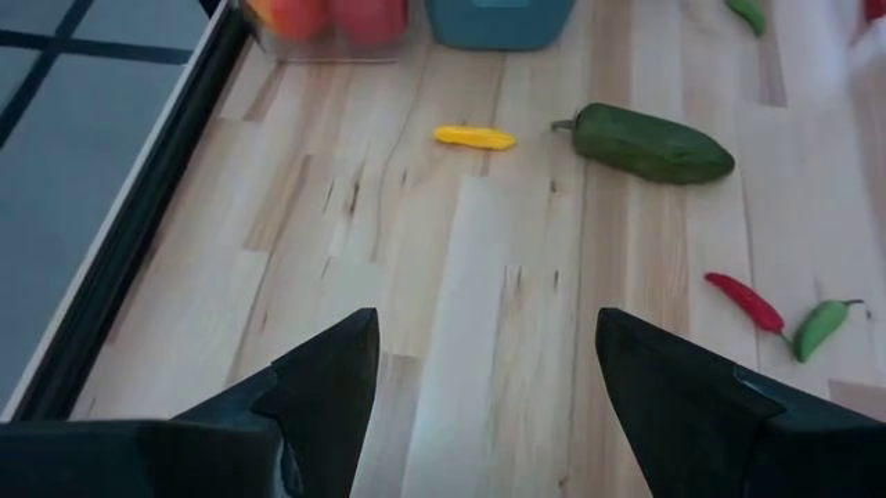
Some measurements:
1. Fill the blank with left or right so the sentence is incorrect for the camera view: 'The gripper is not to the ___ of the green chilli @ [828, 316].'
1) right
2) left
2) left
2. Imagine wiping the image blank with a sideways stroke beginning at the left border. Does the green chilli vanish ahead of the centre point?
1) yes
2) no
2) no
